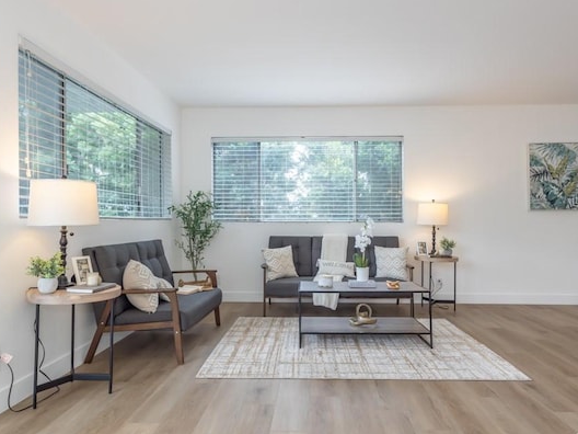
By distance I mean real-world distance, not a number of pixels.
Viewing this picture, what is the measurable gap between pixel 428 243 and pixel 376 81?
2270 mm

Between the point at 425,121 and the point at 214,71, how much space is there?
9.44 ft

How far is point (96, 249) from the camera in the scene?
3.01 meters

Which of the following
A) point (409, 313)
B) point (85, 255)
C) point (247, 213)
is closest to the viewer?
point (85, 255)

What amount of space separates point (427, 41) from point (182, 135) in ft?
11.2

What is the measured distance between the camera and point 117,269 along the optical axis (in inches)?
123

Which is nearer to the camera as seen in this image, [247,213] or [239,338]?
[239,338]

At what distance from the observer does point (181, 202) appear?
17.3 feet

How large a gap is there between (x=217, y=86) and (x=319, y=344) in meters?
3.00

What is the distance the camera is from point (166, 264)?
402 cm

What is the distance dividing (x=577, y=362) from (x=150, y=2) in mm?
4154

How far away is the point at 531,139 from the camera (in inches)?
197

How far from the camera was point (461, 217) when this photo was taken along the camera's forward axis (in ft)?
16.7

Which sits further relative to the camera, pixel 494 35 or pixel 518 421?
pixel 494 35

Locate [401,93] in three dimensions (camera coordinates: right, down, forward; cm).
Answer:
(136, -150, 460)

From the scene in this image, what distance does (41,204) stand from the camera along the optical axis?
228cm

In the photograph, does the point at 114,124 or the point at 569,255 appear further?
the point at 569,255

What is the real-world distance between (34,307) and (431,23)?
3470 millimetres

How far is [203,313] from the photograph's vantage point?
3.38 metres

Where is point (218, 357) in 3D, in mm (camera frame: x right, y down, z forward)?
(-563, 1126, 3085)

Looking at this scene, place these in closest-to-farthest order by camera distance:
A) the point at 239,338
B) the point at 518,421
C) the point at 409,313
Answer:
1. the point at 518,421
2. the point at 239,338
3. the point at 409,313

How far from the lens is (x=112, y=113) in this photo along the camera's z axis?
11.9 ft

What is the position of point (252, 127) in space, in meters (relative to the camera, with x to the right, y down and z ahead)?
(-0.50, -1.23, 5.26)
